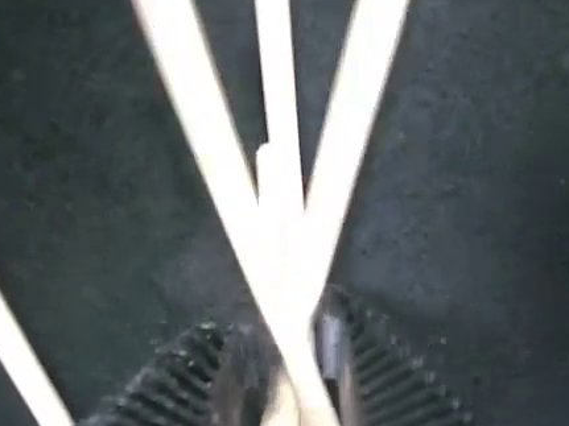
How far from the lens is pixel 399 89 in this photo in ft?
0.38

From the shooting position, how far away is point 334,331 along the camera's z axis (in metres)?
0.12

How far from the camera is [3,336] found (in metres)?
0.13

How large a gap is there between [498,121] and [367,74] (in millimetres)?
28

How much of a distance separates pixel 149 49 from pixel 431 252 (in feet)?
0.23

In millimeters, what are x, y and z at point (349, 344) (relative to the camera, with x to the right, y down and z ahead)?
(12, 24, 109)

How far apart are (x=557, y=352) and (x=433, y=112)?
62mm

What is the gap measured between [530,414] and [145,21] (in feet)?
0.39

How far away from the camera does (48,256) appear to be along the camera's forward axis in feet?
0.41

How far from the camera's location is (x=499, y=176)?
0.398 ft

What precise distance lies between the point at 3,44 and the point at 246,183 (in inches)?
2.02

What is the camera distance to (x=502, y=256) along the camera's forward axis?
12.6 centimetres

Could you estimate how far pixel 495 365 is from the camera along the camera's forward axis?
0.13 meters

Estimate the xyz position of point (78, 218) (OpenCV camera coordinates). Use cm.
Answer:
(-4.1, 0.1, 12.3)

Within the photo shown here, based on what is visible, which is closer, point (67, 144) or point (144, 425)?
point (144, 425)

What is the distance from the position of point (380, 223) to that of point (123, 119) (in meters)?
0.06

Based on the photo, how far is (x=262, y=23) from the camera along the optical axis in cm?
11.3

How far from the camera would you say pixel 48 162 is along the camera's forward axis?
120mm

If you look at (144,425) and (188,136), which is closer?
(144,425)

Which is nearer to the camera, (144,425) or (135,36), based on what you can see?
(144,425)

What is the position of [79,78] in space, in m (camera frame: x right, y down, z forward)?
(-0.038, -0.025, 0.116)
